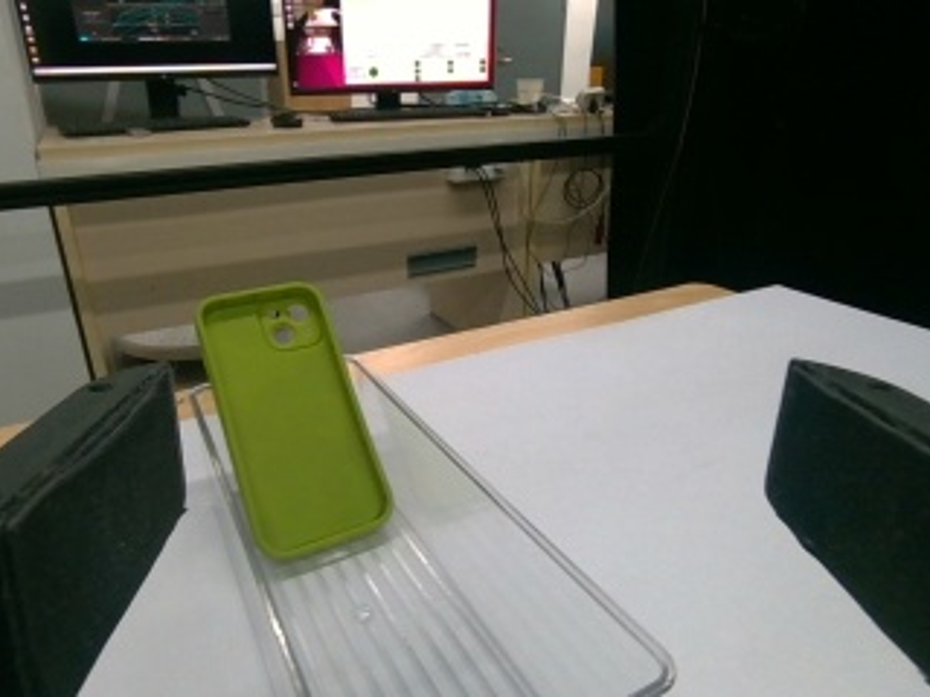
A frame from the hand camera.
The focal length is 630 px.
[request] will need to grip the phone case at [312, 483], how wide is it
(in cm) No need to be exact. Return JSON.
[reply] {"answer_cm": 7}
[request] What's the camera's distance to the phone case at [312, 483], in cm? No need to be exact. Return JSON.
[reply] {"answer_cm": 34}
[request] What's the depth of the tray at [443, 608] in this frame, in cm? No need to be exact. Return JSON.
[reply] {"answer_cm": 29}
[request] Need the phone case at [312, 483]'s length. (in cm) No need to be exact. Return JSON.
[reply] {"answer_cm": 15}
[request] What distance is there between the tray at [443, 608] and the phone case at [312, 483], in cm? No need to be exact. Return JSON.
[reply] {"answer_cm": 9}
